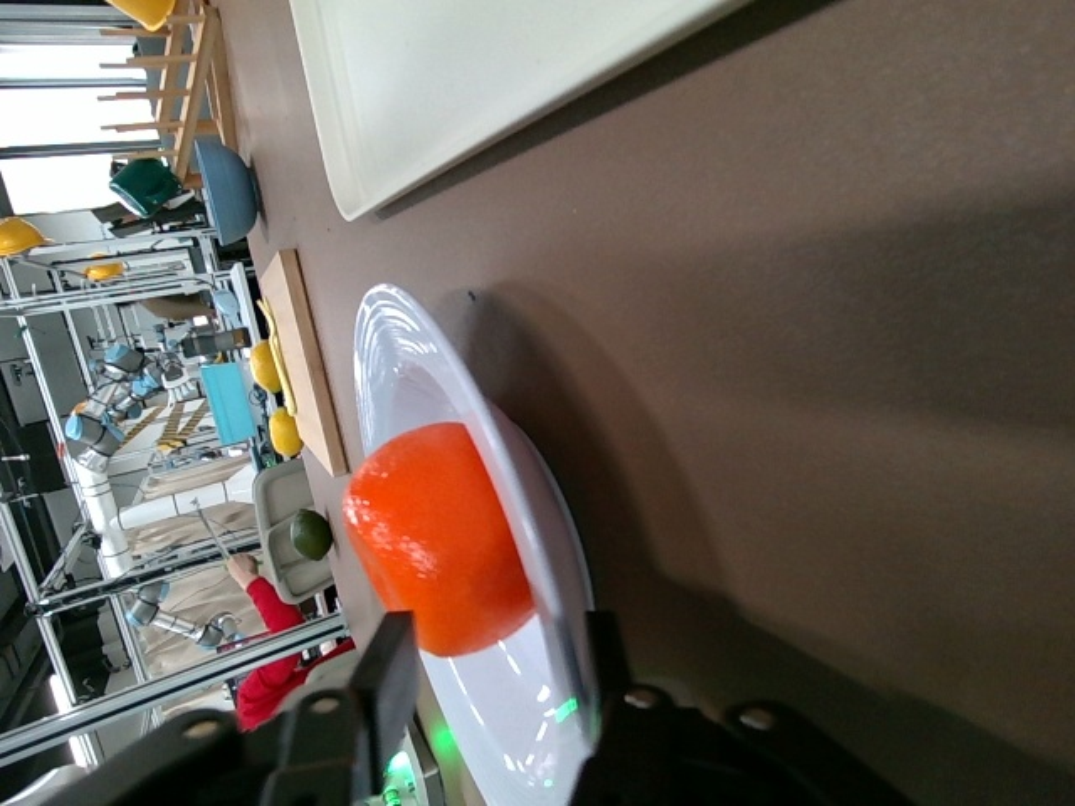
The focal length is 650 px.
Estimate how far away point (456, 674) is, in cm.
29.8
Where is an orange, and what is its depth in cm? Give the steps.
Pixel: (424, 516)
Edge pixels: (390, 441), (481, 649)
Span in the image = √((481 − 390)² + (649 − 441)²) = 227 px
Real span ≈ 7.2 cm
Distance = focal length × real span / span in the image = 650 × 7.2 / 227 = 20.6 cm
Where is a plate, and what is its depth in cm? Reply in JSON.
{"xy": [516, 701], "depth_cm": 26.2}
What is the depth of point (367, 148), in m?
0.311
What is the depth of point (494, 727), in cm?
26.9
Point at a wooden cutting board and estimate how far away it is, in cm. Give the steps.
Pixel: (281, 284)
Edge pixels: (275, 257), (326, 469)
Span in the image = √((326 − 275)² + (469 − 257)²) = 218 px
Real span ≈ 23.8 cm
Distance = focal length × real span / span in the image = 650 × 23.8 / 218 = 71.0 cm
